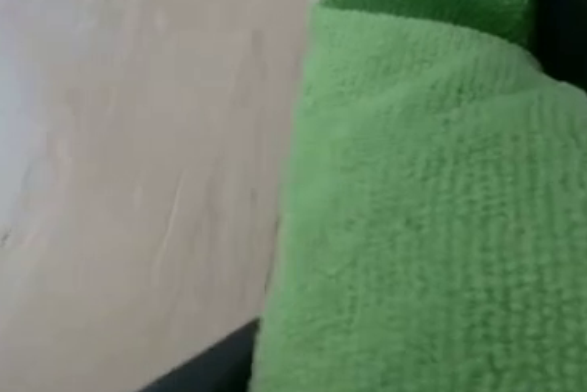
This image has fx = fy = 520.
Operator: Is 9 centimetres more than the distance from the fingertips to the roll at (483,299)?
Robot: yes
